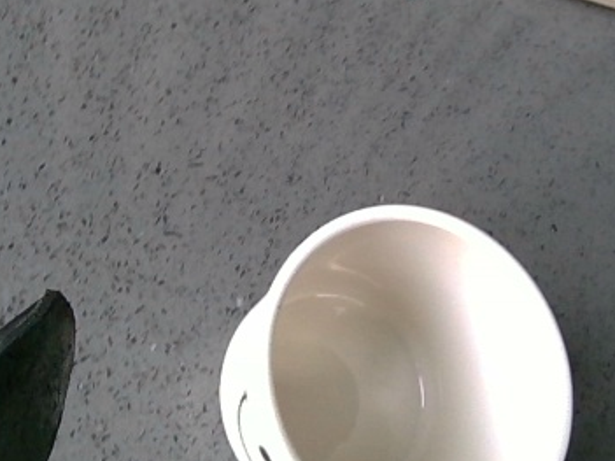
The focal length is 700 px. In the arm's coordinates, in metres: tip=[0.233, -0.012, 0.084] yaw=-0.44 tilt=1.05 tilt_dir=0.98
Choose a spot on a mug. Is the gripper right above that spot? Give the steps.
Mug: pixel (396, 390)
Spot straight below the gripper: (175, 459)
Gap right in the picture ≈ 0.082 m
Gap up in the picture ≈ 0.028 m
Picture right, in the arm's axes = (cos(yaw), sin(yaw)) = (cos(-0.44), sin(-0.44)) = (0.905, -0.426)
Picture up, in the arm's axes = (-sin(yaw), cos(yaw)) = (0.426, 0.905)
Move = gap right × picture right + gap up × picture up = 0.082 × (0.905, -0.426) + 0.028 × (0.426, 0.905) = (0.086, -0.010) m
Goal = tip + move = (0.233, -0.012) + (0.086, -0.010) = (0.319, -0.022) m
Distance to move = √(0.086² + (-0.010)²) = 0.087 m
Lined up (within 0.02 m)? 0.087 ≥ 0.02, so no
